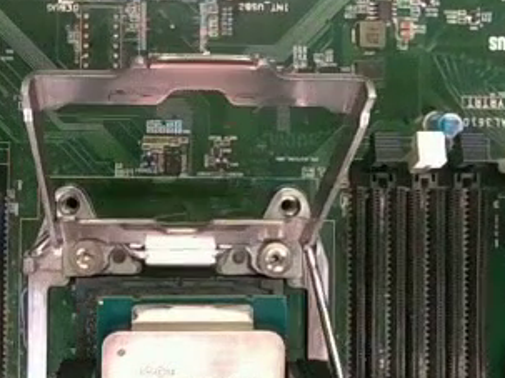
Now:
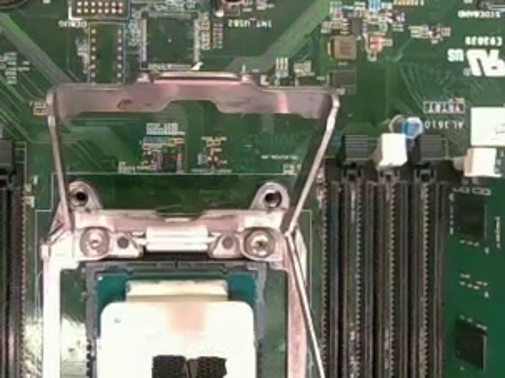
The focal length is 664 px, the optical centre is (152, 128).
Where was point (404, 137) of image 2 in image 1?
[442, 135]
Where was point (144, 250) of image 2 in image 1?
[142, 265]
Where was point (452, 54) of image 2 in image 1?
[494, 42]
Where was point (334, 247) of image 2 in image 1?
[360, 262]
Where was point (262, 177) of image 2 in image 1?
[278, 182]
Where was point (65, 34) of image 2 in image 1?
[54, 19]
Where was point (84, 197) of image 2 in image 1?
[75, 204]
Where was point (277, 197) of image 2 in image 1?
[295, 204]
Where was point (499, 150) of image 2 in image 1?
out of view
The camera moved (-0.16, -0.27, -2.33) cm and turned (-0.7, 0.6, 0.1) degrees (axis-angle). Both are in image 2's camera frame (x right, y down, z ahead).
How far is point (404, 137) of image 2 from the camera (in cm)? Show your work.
Match in image 1: (442, 135)
Lens distortion: small
Corrected for the turn = (442, 135) rotated by (0.7, -0.6, -0.1) degrees = (434, 126)
Parallax in x = 434 - 404 = 30 px
Pixels from centre = 434 - 152 = 282 px
Depth = (focal length · move right - pixels from centre · move ahead) / parallax = (664 · (-0.16) - 282 · (-2.33)) / 30 = (-106.24 - (-657.06)) / 30 = 550.82 / 30 = 18.4 cm
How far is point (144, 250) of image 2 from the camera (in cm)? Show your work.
Match in image 1: (142, 265)
Lens distortion: small
Corrected for the turn = (142, 265) rotated by (0.7, -0.6, -0.1) degrees = (135, 257)
Parallax in x = 135 - 144 = -9 px, too small to triangulate
Depth by eye ≈ 18.9 cm
